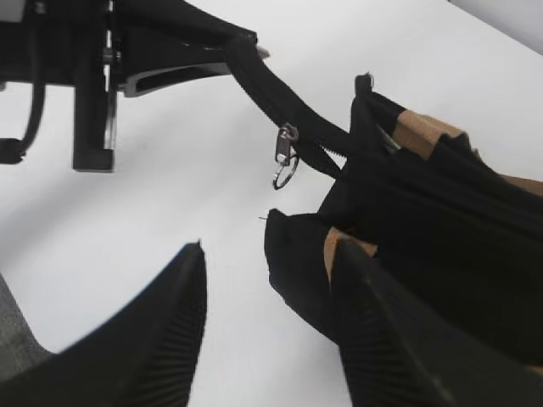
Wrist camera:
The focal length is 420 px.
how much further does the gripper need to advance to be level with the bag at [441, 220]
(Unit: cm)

8.0 cm

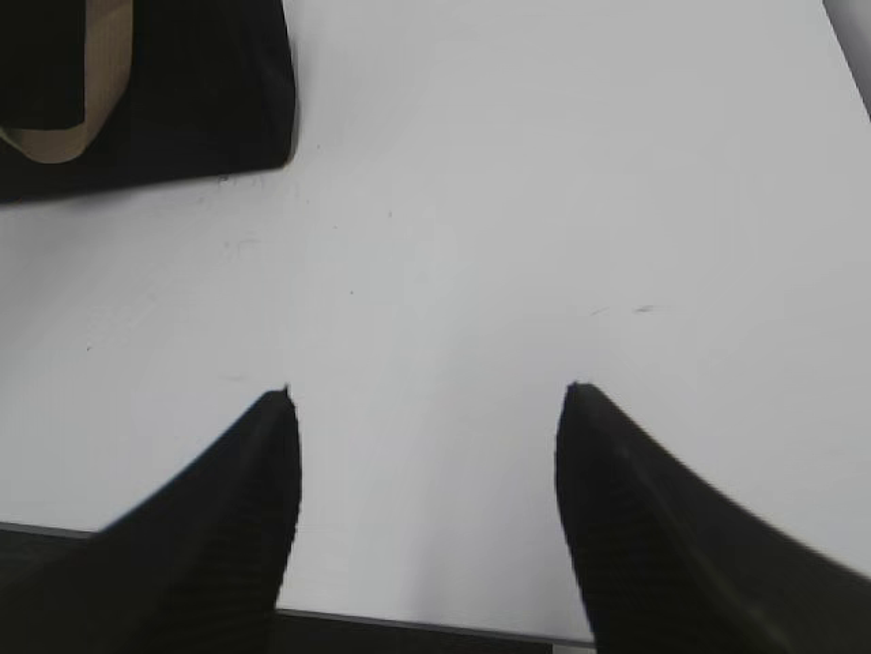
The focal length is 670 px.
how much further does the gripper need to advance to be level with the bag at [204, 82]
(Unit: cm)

32.6 cm

